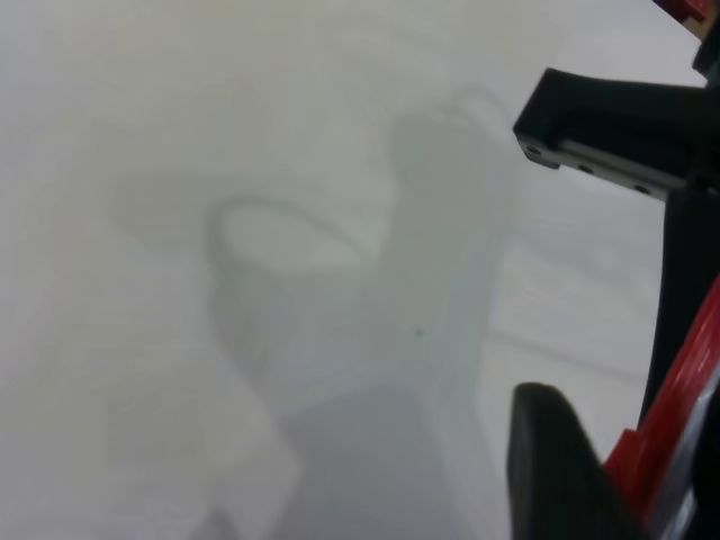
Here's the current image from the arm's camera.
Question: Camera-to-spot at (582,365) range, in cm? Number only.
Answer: 32

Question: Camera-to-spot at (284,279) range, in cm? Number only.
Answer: 28

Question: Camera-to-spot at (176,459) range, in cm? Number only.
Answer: 23

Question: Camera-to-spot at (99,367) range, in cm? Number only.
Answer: 23

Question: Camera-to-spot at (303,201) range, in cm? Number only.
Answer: 30

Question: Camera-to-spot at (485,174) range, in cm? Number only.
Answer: 36

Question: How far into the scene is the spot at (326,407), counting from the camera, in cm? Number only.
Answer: 26

